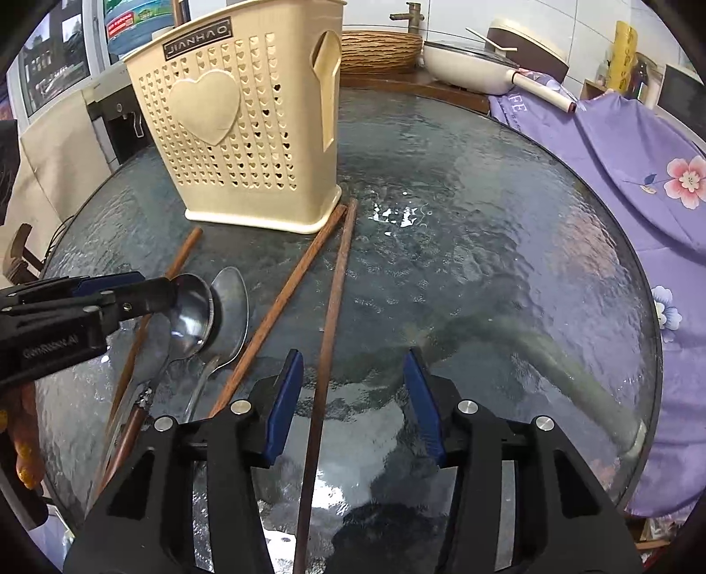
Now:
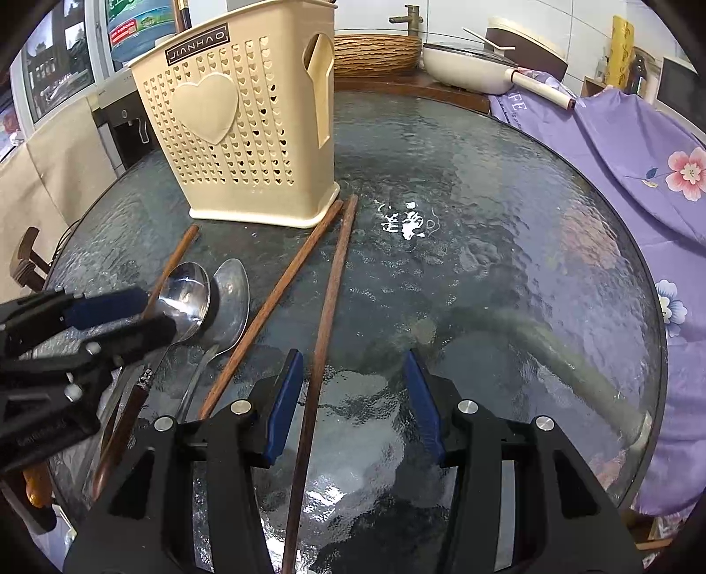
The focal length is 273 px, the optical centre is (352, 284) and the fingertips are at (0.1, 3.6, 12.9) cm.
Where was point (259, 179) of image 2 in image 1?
[260, 182]
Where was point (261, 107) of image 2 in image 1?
[265, 107]
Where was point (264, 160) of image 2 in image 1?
[266, 163]
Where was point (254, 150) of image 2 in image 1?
[255, 152]
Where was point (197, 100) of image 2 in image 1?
[196, 98]
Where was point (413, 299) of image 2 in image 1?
[417, 310]
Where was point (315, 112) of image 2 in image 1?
[320, 114]
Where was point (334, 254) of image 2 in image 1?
[336, 261]
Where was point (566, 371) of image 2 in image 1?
[566, 381]
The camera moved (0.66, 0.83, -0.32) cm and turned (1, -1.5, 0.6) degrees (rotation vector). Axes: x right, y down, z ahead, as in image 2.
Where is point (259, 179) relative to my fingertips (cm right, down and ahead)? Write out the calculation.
Same point in image 1: (260, 182)
Lens distortion: too large to triangulate
Depth ≈ 16.8 cm
Right of the camera ≈ -6.3 cm
Down from the camera ≈ -7.2 cm
From the fingertips = (right, down, depth) - fingertips = (-6.3, -7.2, 16.8) - (0.1, 3.6, 12.9) = (-6.4, -10.8, 3.9) cm
Between the fingers? no
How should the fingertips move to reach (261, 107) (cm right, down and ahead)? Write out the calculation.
Same point in image 1: (265, 107)
Lens distortion: too large to triangulate
Depth ≈ 12.3 cm
Right of the camera ≈ -5.1 cm
Down from the camera ≈ -10.0 cm
From the fingertips = (right, down, depth) - fingertips = (-5.1, -10.0, 12.3) - (0.1, 3.6, 12.9) = (-5.2, -13.6, -0.6) cm
Between the fingers? no
